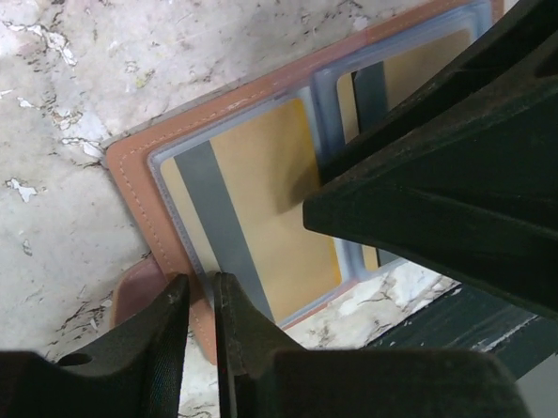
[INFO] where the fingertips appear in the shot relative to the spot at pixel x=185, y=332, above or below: Above.
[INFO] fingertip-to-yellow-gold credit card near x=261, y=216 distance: 3.2 centimetres.
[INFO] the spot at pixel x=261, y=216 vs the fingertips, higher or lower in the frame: Higher.
